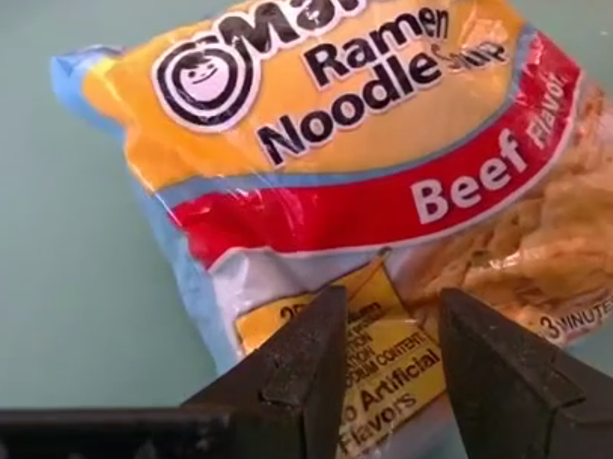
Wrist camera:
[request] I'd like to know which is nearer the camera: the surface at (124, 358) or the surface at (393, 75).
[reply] the surface at (393, 75)
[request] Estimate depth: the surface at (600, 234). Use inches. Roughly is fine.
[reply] roughly 4 inches
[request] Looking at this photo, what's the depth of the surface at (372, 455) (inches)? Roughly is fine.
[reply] roughly 4 inches
